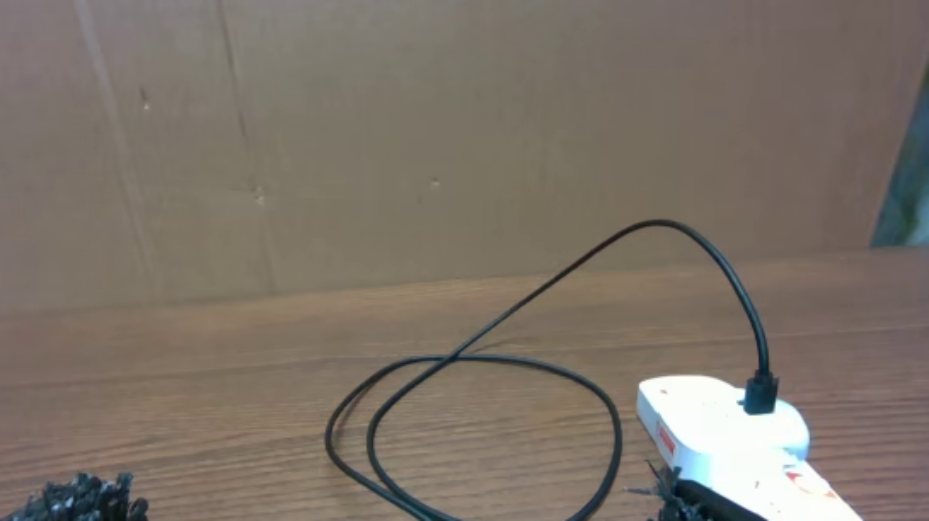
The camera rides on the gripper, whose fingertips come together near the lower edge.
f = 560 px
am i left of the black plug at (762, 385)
yes
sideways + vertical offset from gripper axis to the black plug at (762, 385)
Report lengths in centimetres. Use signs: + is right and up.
[18.7, -8.4]
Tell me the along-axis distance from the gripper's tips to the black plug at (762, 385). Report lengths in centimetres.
16.8
